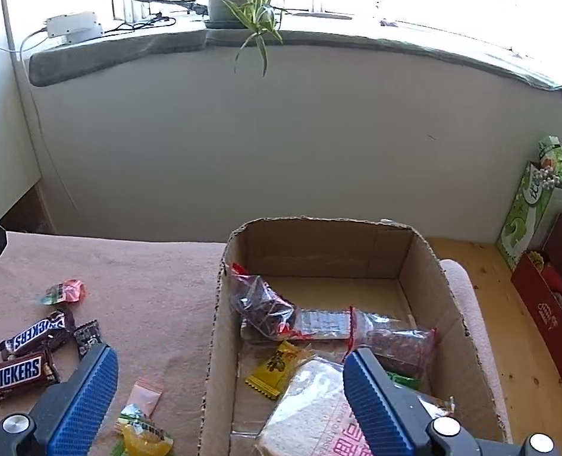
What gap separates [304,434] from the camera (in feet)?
0.605

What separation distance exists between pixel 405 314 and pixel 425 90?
519 millimetres

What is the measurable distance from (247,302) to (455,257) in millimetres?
688

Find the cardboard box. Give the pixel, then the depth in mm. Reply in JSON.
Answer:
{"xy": [321, 237], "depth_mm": 331}

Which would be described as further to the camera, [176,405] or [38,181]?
[38,181]

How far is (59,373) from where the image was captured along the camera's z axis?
0.807ft

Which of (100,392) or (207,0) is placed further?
(207,0)

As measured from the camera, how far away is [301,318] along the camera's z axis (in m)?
0.297

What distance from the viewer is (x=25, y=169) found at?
28.76 inches

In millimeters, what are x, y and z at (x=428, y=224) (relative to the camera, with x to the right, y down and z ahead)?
(355, -13, 831)

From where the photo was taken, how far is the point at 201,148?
735 millimetres

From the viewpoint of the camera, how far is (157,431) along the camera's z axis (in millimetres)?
207

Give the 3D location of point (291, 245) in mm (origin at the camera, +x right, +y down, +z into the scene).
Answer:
(9, 16, 334)

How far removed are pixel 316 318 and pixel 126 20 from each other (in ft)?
4.523

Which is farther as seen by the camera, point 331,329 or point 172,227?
point 172,227

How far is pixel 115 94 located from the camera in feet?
2.181

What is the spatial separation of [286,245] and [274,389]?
0.436 ft

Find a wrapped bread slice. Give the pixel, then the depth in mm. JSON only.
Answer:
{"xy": [321, 433], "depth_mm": 185}

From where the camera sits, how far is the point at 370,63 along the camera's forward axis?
633 millimetres
